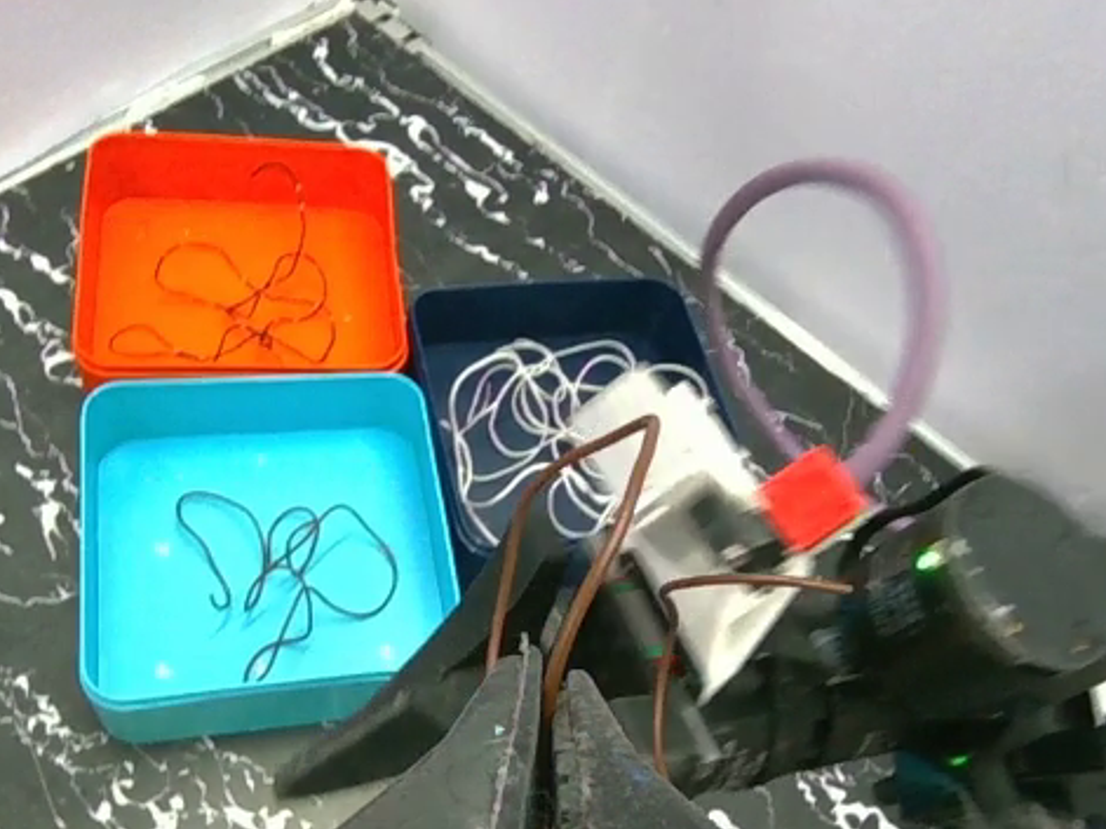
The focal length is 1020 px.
**The orange tray at [235, 280] to the dark blue tray at [560, 313], how far? Answer in cm. Just the number.**
21.2

**Tell me how wide the shallow teal plastic tray at [268, 442] is. Answer in cm. Just the number.**
19.8

**Estimate how far from the lens the dark blue tray at [560, 313] is. Answer in cm. Just the number.**
67.4

